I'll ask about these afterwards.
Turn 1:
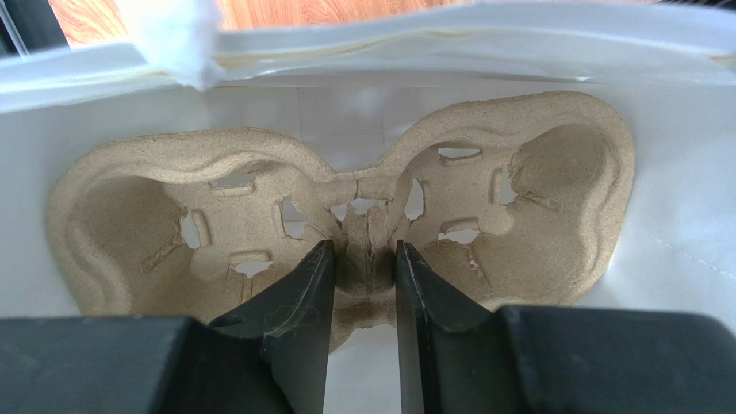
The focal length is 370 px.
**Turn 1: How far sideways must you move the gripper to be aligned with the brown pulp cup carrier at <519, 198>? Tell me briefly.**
7cm right, more or less.

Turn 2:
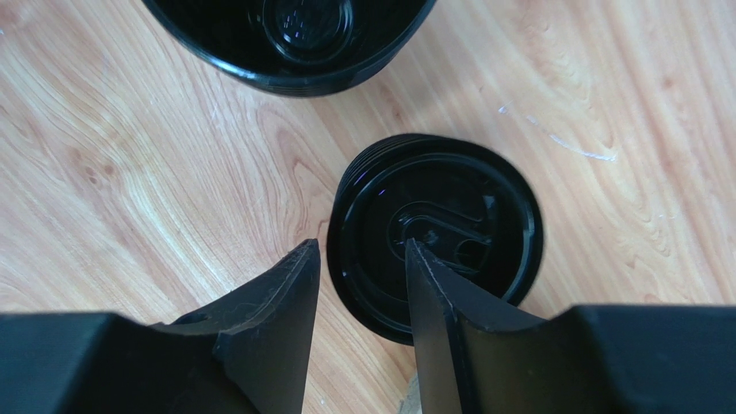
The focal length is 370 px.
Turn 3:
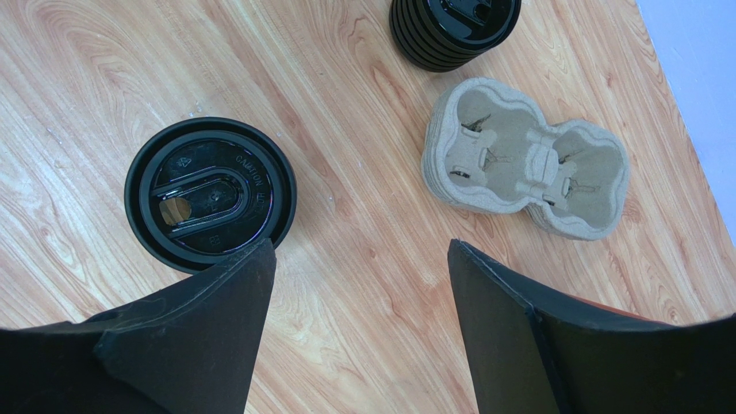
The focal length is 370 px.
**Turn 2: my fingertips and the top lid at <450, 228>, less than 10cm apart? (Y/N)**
Y.

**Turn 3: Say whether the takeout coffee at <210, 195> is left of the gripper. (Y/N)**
Y.

